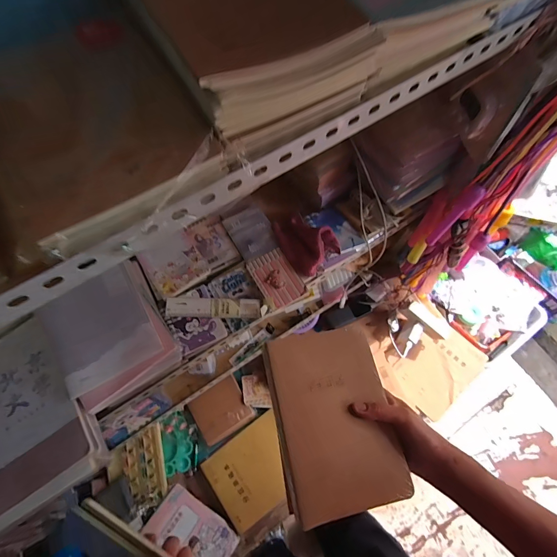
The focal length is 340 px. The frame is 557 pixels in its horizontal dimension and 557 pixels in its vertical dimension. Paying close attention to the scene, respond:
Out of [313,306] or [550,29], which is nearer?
[550,29]

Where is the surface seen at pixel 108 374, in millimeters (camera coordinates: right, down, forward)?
(-255, 145, 505)

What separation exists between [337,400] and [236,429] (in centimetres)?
57.5

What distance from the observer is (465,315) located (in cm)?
113.0

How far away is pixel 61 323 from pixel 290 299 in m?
0.368

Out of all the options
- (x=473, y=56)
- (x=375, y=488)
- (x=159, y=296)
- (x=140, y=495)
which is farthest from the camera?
(x=140, y=495)

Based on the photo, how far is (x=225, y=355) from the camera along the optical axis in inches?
33.63

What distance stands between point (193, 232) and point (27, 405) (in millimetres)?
382

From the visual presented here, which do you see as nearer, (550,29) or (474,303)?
(550,29)

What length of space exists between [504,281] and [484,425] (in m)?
0.555

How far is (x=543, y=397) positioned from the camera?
1322mm

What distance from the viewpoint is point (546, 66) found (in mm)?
400

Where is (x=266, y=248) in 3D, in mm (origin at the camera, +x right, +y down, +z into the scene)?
(-22, -57, 641)

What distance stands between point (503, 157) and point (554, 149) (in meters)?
0.094

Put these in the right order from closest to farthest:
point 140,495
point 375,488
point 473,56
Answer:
point 473,56, point 375,488, point 140,495

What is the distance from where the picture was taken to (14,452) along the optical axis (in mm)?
466

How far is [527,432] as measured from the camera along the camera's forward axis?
4.176 ft

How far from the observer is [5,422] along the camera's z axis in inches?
18.99

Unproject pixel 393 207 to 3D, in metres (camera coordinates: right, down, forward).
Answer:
(0.220, -0.136, 0.641)

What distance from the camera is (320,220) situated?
26.38 inches

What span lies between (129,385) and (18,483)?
178 mm

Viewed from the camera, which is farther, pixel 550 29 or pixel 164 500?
pixel 164 500

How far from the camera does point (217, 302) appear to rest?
0.590 meters
